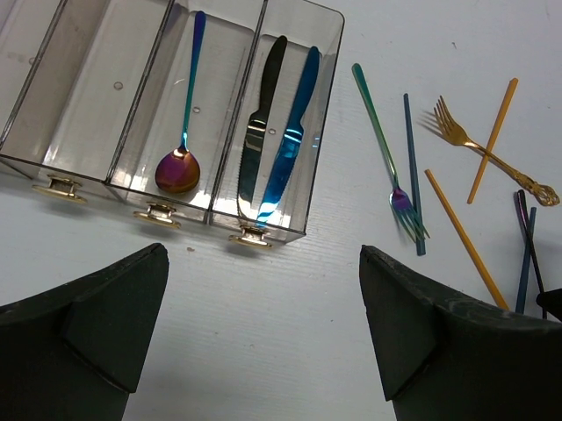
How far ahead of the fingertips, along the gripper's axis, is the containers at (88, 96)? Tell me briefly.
Looks like 8.3in.
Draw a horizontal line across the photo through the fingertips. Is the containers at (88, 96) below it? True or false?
False.
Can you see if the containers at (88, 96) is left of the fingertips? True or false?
True.
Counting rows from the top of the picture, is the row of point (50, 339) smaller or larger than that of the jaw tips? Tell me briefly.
The row number is larger for point (50, 339).
